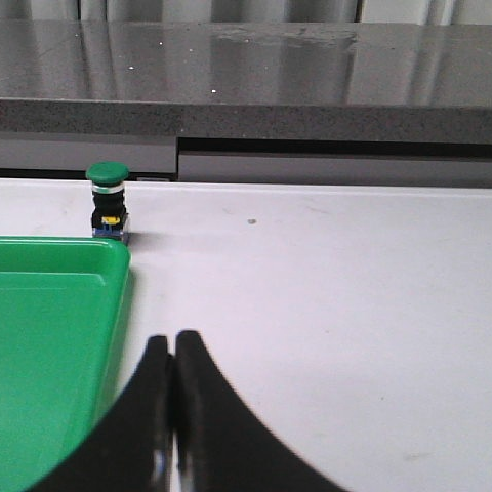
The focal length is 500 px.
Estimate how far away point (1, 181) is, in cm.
61.0
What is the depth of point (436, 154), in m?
0.577
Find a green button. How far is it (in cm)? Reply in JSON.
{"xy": [104, 173], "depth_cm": 43.6}
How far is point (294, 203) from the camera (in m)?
0.551
